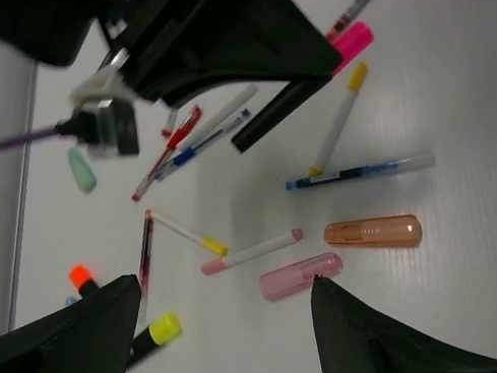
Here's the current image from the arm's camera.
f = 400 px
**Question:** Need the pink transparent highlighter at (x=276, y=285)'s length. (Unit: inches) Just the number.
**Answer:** 3.3

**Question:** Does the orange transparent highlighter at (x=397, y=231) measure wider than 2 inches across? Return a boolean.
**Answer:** False

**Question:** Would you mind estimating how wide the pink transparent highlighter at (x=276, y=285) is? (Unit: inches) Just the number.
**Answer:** 1.0

